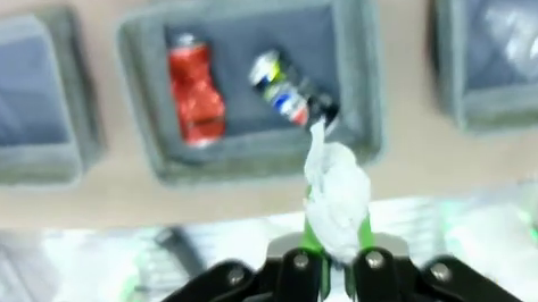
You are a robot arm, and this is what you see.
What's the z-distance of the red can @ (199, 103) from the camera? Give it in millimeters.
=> It's 484 millimetres away.
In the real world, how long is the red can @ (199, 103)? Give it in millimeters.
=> around 136 millimetres
